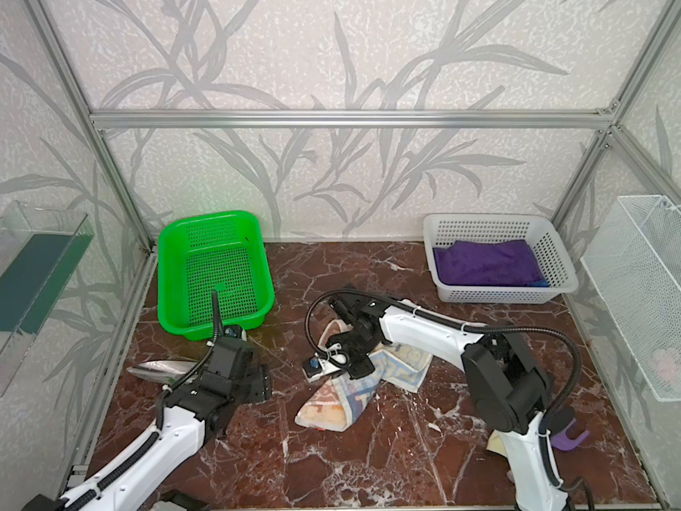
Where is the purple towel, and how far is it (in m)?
(508, 261), 1.152 m
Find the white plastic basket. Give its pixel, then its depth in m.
(537, 229), 1.171 m
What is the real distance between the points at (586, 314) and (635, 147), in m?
0.43
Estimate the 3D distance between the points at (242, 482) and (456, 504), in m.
0.41
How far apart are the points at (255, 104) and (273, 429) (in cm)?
72.5
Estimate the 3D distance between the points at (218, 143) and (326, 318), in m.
0.51
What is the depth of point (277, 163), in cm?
108.5
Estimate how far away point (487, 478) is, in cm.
82.6
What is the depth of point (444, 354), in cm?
62.3
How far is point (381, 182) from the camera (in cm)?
114.4
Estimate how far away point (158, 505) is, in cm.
63.6
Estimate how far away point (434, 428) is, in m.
0.89
